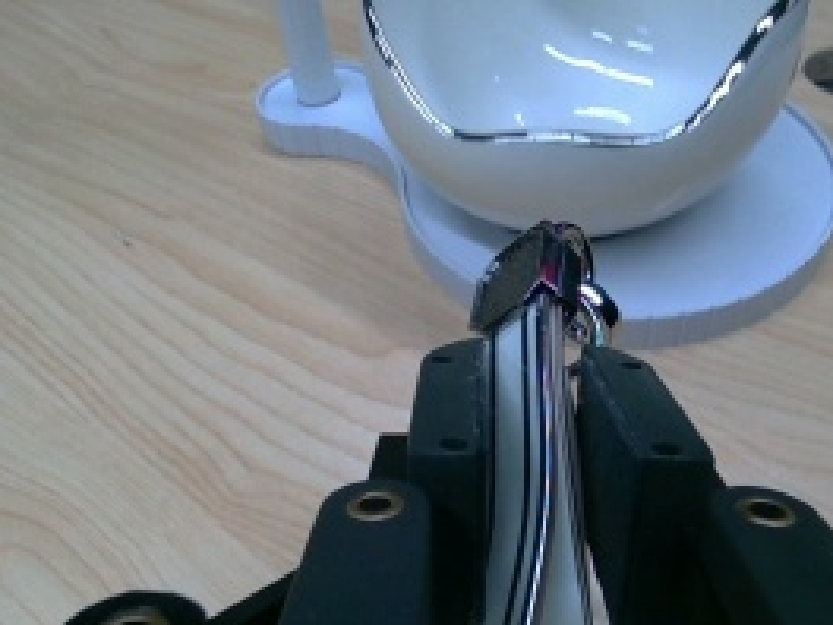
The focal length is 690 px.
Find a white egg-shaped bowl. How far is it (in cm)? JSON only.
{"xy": [575, 112], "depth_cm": 25.1}
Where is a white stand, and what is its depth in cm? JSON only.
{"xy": [702, 273], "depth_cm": 22.8}
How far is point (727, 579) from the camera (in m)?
0.068
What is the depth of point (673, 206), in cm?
20.9
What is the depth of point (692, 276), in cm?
22.7
